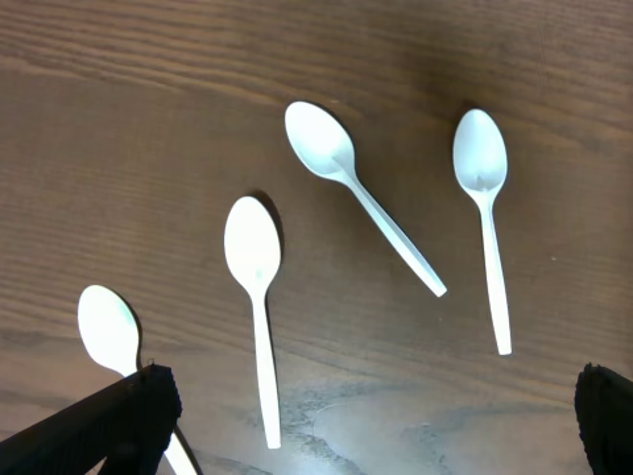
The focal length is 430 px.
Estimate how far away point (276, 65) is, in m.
0.325
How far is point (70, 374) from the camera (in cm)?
29.5
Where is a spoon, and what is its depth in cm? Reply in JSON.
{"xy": [319, 139], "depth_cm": 30.3}
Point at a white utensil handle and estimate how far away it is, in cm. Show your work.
Position in the image: (267, 376)
Opposite edges: (258, 298), (274, 447)
Apparent size = √((274 − 258)² + (447 − 298)²) = 150 px
True size ≈ 10.0 cm
Depth = focal length × true size ÷ apparent size = 430 × 10.0 ÷ 150 = 28.7 cm
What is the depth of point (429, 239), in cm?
30.3
